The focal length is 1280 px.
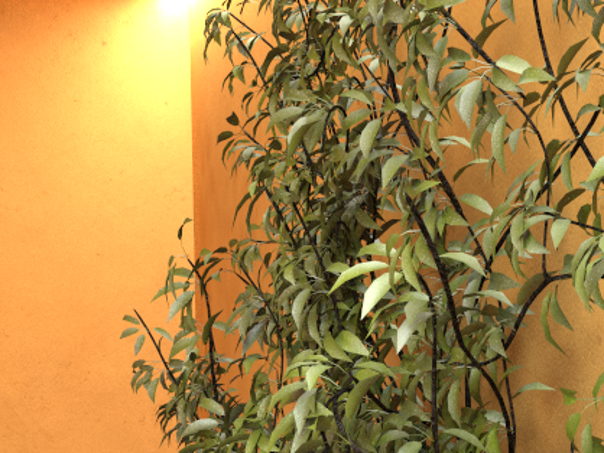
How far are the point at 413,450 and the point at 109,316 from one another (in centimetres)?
433

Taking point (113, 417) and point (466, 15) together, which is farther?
point (113, 417)

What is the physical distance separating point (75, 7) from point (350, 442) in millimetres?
4700

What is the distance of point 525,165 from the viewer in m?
2.25

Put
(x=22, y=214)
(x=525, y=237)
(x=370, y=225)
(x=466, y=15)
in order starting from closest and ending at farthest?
1. (x=525, y=237)
2. (x=370, y=225)
3. (x=466, y=15)
4. (x=22, y=214)

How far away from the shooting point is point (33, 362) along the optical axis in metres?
5.87

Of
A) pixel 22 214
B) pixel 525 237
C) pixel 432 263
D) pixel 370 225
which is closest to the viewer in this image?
pixel 525 237

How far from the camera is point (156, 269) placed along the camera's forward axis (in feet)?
19.8

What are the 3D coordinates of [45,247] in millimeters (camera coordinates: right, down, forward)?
(-1196, 96, 5906)

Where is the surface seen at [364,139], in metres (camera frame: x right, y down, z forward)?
(0.10, -0.14, 2.05)

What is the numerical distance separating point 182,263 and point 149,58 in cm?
98

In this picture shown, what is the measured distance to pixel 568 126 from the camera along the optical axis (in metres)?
2.09

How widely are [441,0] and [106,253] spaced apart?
443 centimetres

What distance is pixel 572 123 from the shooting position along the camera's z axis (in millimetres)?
1893

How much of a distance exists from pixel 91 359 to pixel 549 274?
4.34 metres

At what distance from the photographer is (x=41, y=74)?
594 centimetres

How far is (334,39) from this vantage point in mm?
2225

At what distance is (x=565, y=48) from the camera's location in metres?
2.10

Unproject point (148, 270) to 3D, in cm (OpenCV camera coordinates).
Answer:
(-72, 21, 601)

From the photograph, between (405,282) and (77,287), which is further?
(77,287)

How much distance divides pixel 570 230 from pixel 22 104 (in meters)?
4.24

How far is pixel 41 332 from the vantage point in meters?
5.88
